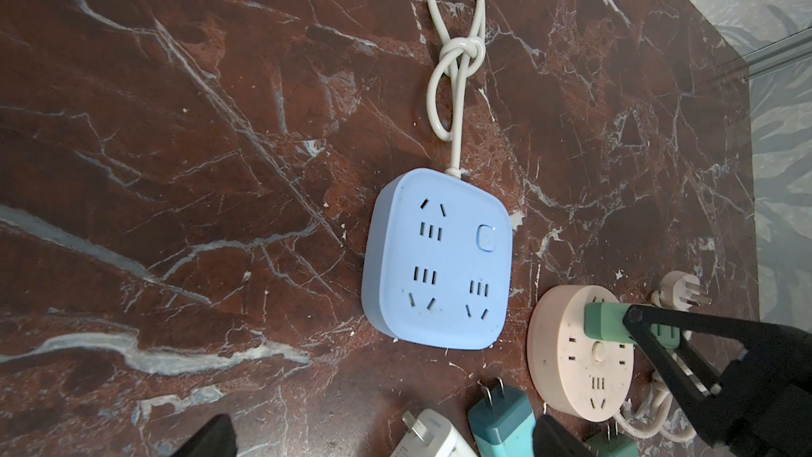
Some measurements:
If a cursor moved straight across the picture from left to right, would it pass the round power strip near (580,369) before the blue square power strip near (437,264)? no
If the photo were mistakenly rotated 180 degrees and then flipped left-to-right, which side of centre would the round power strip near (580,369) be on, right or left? right
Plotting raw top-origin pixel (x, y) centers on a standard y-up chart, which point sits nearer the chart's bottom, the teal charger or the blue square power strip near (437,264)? the blue square power strip
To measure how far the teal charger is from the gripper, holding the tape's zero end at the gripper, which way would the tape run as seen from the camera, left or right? right
